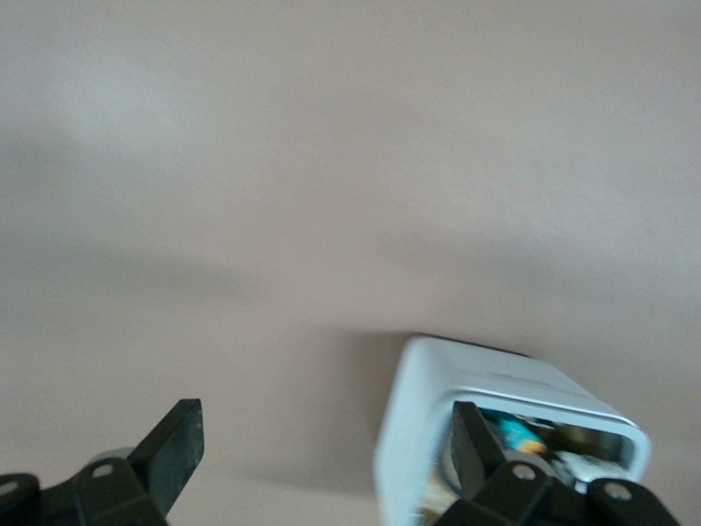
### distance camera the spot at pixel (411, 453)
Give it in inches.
11.1

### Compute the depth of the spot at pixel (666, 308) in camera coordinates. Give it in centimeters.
38.8

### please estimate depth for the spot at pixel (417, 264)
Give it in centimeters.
36.4

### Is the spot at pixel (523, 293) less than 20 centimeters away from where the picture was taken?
Nope

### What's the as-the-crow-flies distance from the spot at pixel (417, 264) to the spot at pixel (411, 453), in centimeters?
15.2

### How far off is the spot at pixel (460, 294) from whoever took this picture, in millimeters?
372

